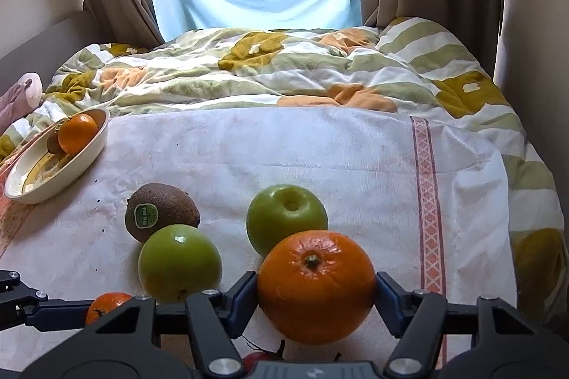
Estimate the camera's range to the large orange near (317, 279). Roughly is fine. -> The depth of the large orange near (317, 279) is 5 in.
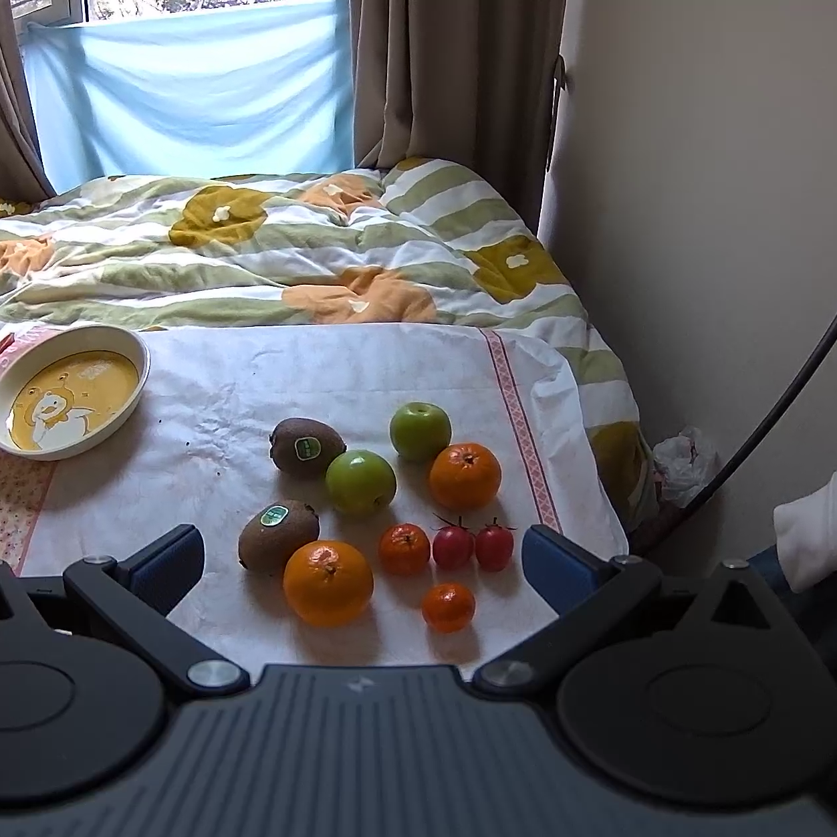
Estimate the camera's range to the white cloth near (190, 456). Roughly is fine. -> The depth of the white cloth near (190, 456) is 17 in.
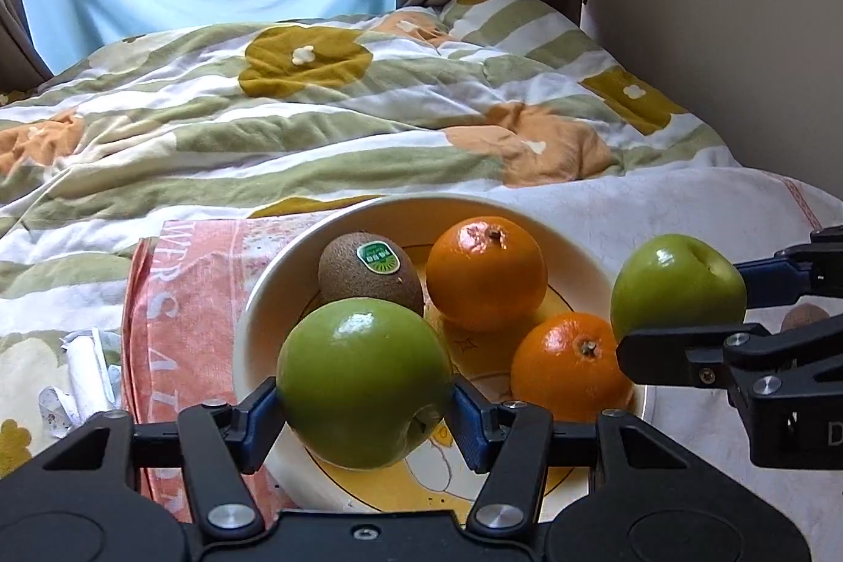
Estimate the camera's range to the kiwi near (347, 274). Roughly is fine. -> The depth of the kiwi near (347, 274) is 8 in.
